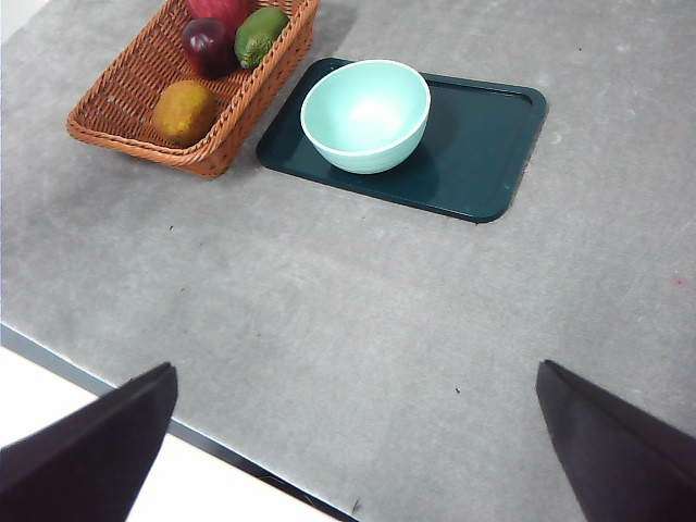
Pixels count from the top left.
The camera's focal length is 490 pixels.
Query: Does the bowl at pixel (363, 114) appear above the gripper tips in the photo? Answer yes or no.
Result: Yes
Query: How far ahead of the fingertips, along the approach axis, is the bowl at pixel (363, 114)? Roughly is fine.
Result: 41 cm
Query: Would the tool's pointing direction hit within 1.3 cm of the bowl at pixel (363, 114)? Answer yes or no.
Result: No
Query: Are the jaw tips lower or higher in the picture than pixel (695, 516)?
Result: Higher
